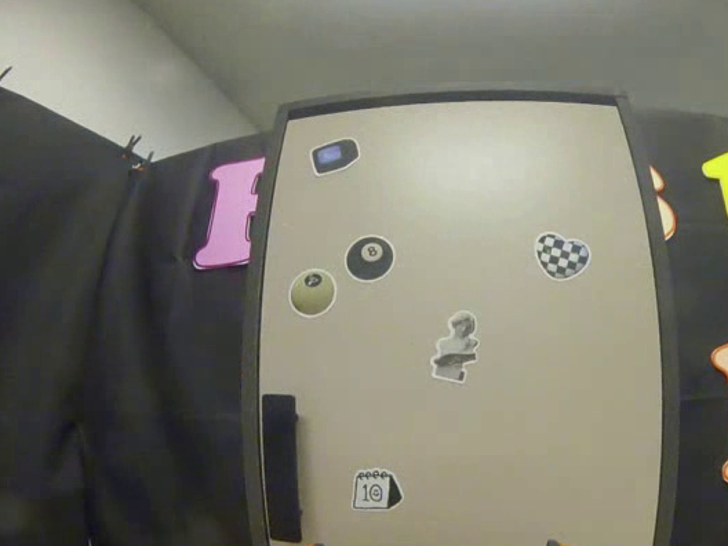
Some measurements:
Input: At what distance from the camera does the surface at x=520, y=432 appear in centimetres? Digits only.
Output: 32.3
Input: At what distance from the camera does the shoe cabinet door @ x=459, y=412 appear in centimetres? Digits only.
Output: 34.1
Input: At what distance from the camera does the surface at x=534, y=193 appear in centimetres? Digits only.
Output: 39.0
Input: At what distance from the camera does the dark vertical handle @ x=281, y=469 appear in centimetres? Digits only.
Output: 35.5
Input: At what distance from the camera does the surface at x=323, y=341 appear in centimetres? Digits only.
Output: 39.1
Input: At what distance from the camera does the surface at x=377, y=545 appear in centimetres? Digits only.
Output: 32.2
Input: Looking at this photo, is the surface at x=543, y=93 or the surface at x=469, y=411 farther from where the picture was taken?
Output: surface at x=543, y=93
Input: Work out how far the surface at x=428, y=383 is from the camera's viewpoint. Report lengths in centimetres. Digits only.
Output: 35.5
